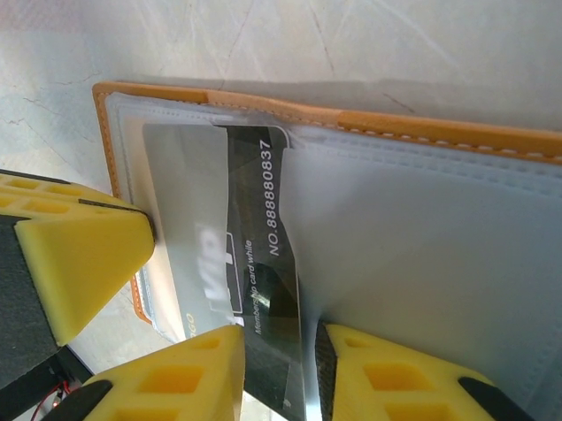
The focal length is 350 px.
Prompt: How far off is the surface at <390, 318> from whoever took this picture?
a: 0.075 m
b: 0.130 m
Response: a

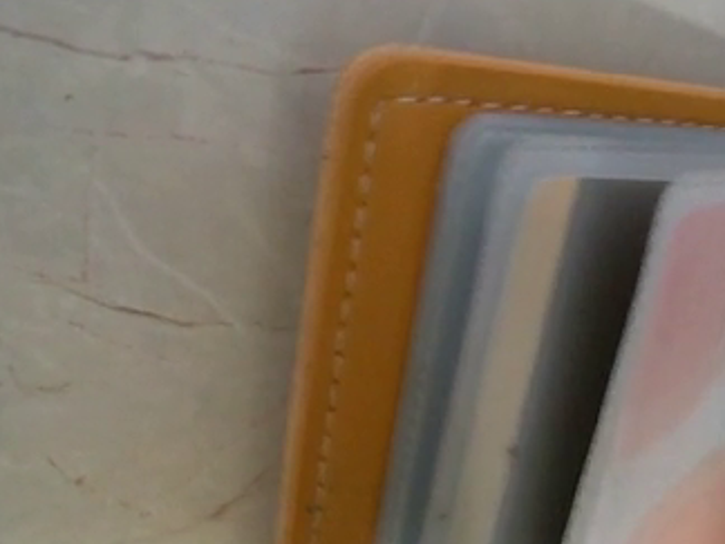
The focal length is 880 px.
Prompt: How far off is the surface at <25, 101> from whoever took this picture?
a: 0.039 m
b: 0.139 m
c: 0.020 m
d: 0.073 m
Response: d

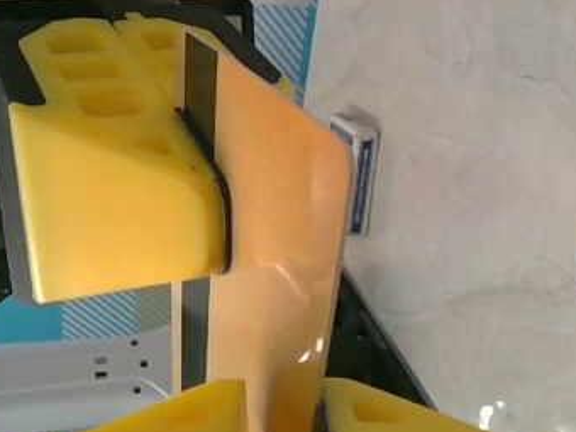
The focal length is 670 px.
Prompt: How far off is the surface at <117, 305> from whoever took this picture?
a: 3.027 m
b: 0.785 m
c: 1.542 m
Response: b

